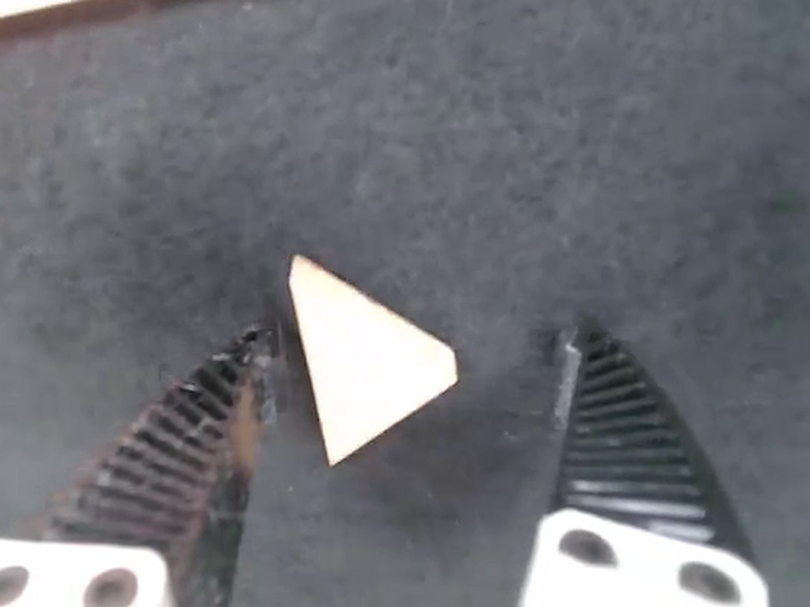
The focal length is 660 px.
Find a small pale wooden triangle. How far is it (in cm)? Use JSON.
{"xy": [364, 362], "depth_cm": 12.2}
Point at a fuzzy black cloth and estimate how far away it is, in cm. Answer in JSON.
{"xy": [635, 129], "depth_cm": 9.6}
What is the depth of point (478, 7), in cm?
9.0
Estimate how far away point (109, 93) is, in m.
0.10
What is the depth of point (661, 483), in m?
0.08
